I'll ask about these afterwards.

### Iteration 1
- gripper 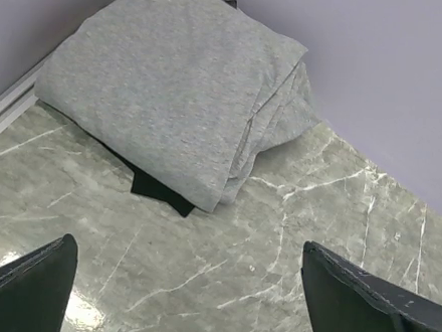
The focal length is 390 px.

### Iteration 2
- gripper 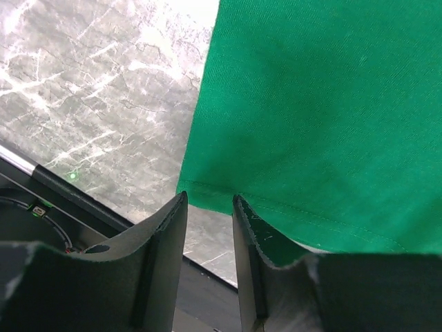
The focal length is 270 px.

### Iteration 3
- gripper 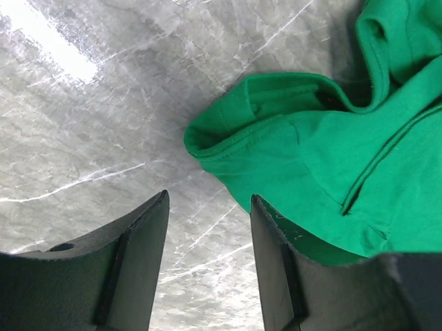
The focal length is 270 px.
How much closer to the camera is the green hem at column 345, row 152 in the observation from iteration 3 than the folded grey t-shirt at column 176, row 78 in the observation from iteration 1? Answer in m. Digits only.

0.246

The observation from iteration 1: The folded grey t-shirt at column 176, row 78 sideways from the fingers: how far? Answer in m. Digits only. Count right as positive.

-0.029

